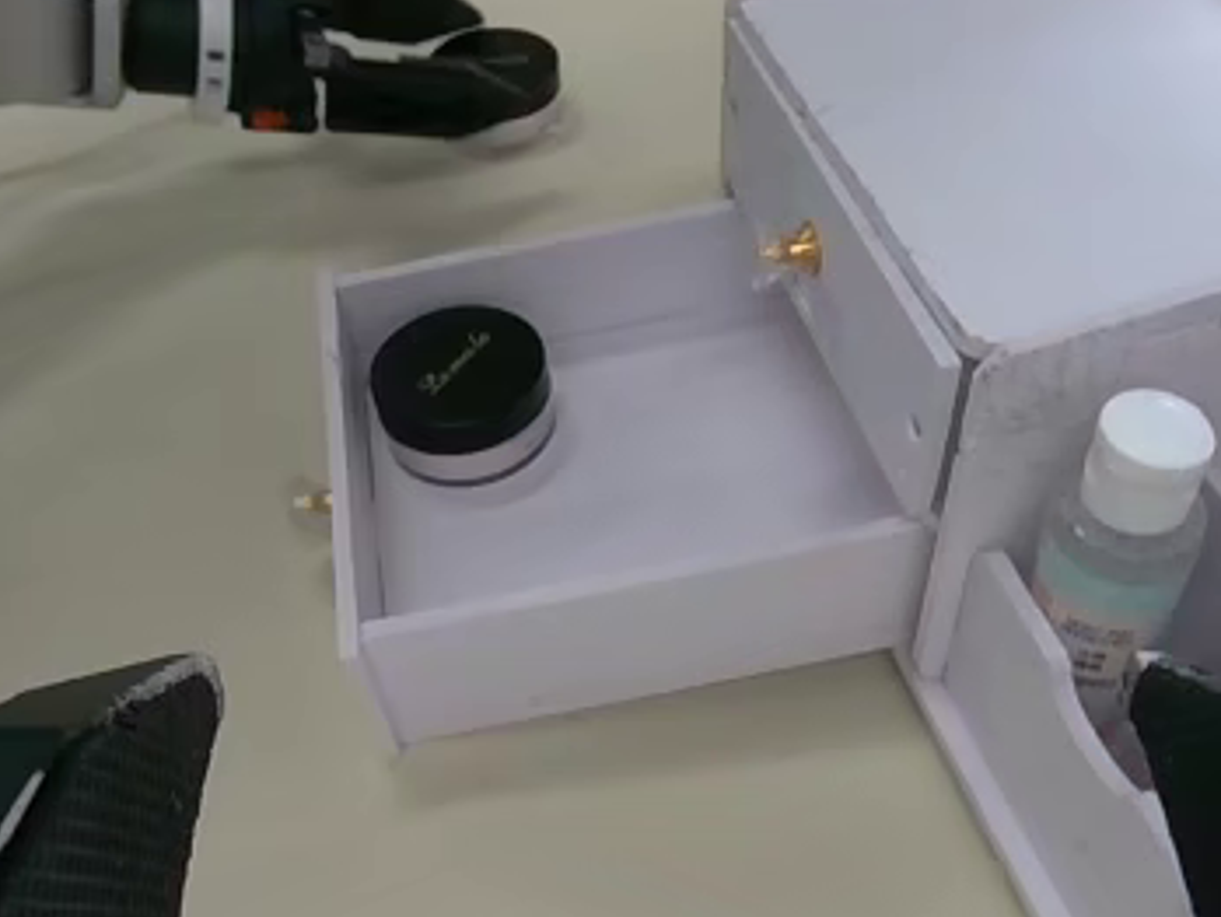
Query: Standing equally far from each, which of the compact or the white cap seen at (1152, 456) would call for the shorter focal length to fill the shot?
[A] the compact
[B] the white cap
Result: [A] the compact
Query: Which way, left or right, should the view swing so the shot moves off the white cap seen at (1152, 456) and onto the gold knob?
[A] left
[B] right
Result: [A] left
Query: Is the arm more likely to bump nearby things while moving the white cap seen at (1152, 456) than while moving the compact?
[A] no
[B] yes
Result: [A] no
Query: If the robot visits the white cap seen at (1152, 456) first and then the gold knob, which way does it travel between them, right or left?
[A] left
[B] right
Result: [A] left
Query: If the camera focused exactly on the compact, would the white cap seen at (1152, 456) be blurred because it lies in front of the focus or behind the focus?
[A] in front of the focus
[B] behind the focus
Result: [A] in front of the focus
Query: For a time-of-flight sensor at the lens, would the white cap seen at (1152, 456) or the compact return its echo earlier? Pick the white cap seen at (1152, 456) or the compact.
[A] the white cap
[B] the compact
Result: [A] the white cap
